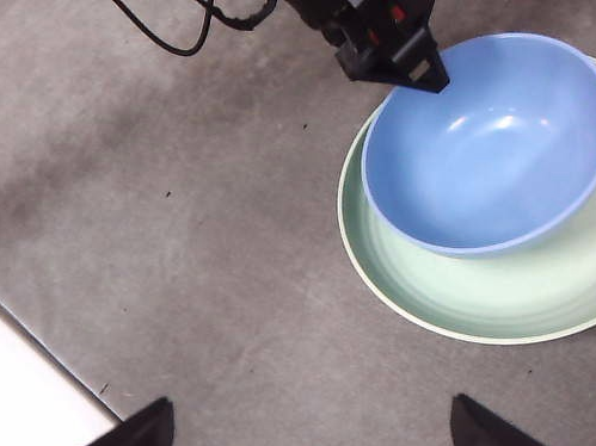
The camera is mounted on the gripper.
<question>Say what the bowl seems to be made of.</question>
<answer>It seems to be made of smooth, glossy plastic.</answer>
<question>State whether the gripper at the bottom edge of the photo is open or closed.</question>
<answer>The gripper is open, with its two dark fingertips spread wide apart.</answer>
<question>how far sideways is the spot seen at (4, 407) from the tool tip
I need it in cm. Round it. Digits only. Count right as positive.</question>
<answer>-23</answer>
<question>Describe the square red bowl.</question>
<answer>The bowl is not square or red; it is round and blue, with a glossy inside.</answer>
<question>What vertical offset, in the gripper frame, lies between the blue bowl seen at (492, 142) and the gripper's approach axis (cm)? Round it. Digits only. Positive means down.</question>
<answer>-3</answer>
